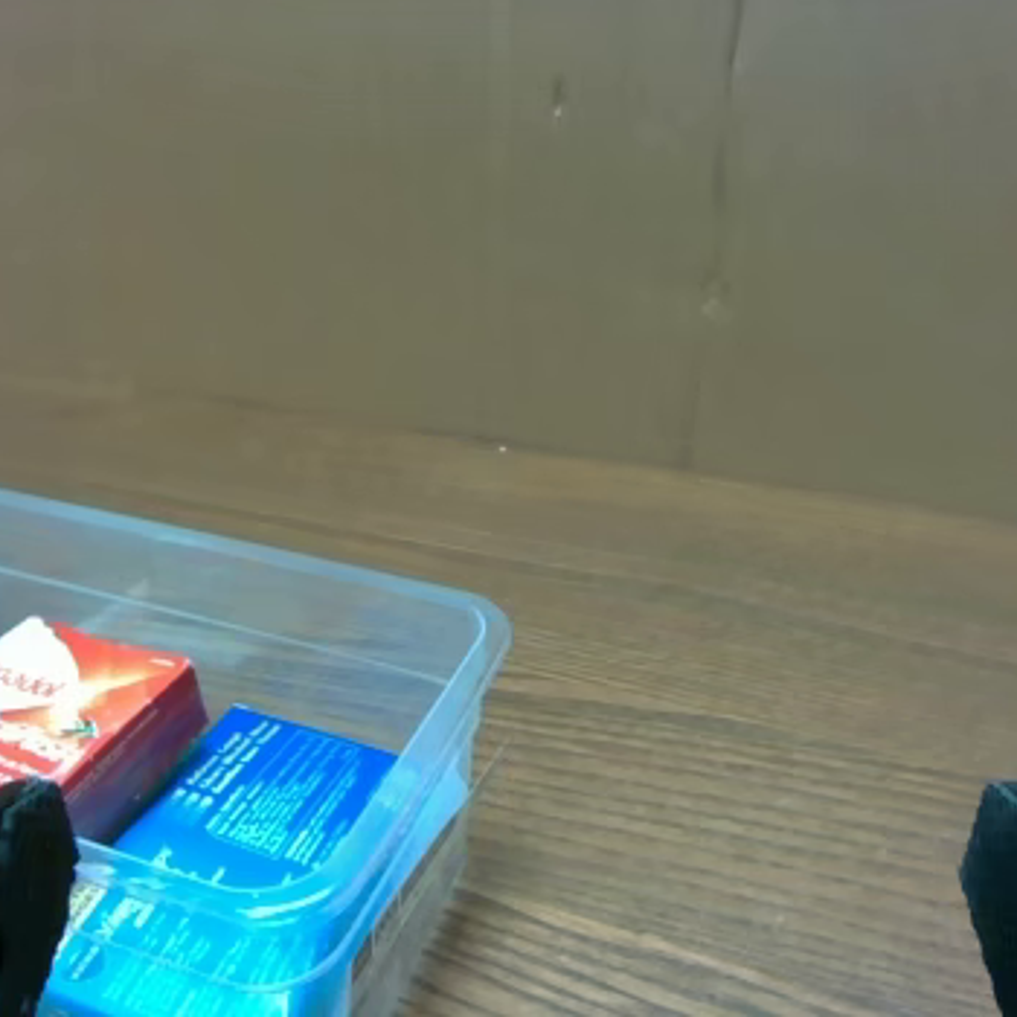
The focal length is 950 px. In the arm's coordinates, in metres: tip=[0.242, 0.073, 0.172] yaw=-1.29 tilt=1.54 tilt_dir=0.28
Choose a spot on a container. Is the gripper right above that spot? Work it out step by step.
Container: at (350, 649)
Spot straight below the gripper: below the picture
Error right in the picture ≈ -0.050 m
Error up in the picture ≈ 0.197 m
Picture right, in the arm's axes = (cos(yaw), sin(yaw)) = (cos(-1.29), sin(-1.29)) = (0.277, -0.961)
Picture up, in the arm's axes = (-sin(yaw), cos(yaw)) = (0.961, 0.277)
Move = error right × picture right + error up × picture up = -0.050 × (0.277, -0.961) + 0.197 × (0.961, 0.277) = (0.175, 0.103) m
Goal = tip + move = (0.242, 0.073) + (0.175, 0.103) = (0.417, 0.176) m
Length of the move = √(0.175² + 0.103²) = 0.203 m
Lined up (within 0.02 m)? 0.203 ≥ 0.02, so no
